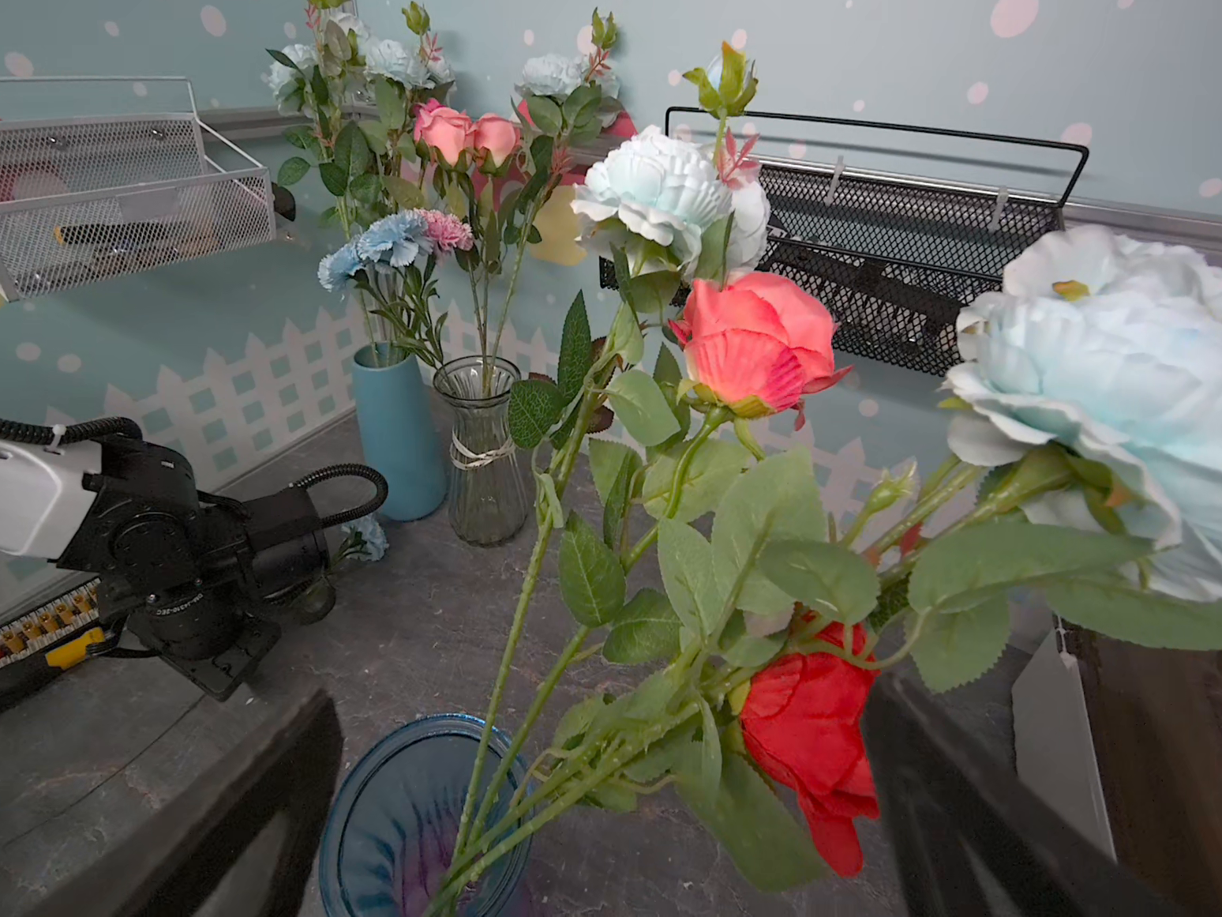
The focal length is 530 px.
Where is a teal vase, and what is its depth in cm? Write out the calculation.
Location: (401, 445)
Edge pixels: (376, 349), (418, 518)
Apparent size = √((418 - 376)² + (518 - 349)²) = 174 px
Real size ≈ 21.6 cm
Depth = focal length · real size / apparent size = 530 · 21.6 / 174 = 65.8 cm
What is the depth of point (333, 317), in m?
0.920
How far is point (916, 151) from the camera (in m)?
0.512
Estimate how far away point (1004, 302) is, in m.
0.147
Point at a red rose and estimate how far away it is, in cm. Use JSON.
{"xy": [806, 701], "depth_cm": 17.6}
